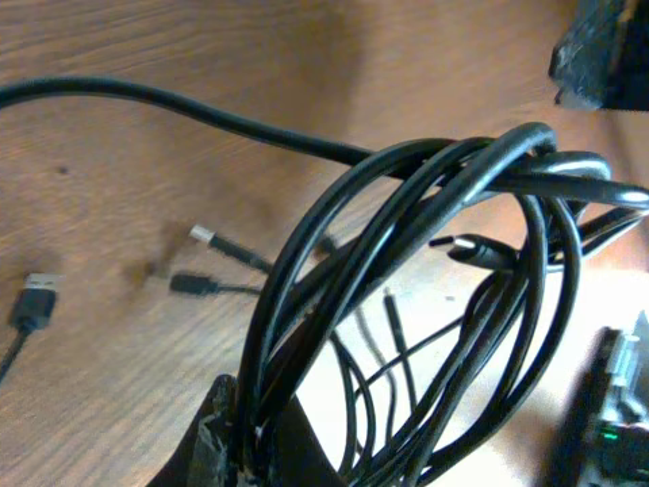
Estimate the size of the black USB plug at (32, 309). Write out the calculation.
Physical span: about 2.5 cm
Edge pixels: (25, 330), (46, 273)
Span in pixels = sqrt((46 - 25)^2 + (330 - 273)^2) = 61 px
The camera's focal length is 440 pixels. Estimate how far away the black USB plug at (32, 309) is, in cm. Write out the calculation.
Distance from the camera = focal length * physical span / span in pixels = 440 * 2.5 / 61 = 18.0 cm
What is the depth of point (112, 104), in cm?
22.0
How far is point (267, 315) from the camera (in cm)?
7.6
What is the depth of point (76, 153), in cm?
20.6
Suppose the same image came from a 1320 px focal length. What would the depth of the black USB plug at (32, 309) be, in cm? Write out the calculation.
Distance from the camera = focal length * physical span / span in pixels = 1320 * 2.5 / 61 = 54.1 cm
